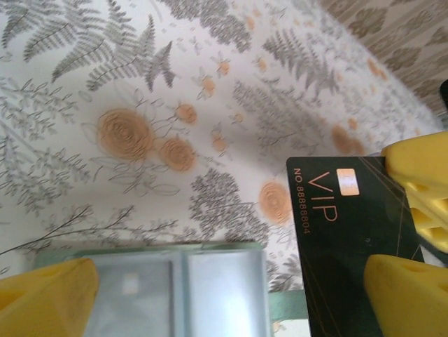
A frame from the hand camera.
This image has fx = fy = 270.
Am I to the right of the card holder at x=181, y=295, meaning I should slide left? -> yes
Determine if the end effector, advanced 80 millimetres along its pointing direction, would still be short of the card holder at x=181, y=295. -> no
